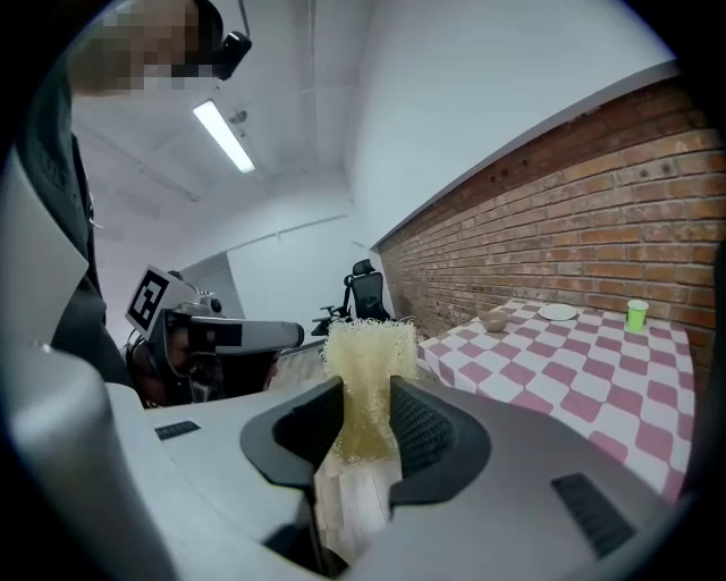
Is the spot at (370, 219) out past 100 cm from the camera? yes
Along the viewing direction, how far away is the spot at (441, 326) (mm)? 1645 mm
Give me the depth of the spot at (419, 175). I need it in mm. 1030 mm
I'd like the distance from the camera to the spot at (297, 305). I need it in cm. 303.2 cm
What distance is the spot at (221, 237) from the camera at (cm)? 266.0 cm
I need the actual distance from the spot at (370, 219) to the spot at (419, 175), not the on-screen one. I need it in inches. 57.2 in
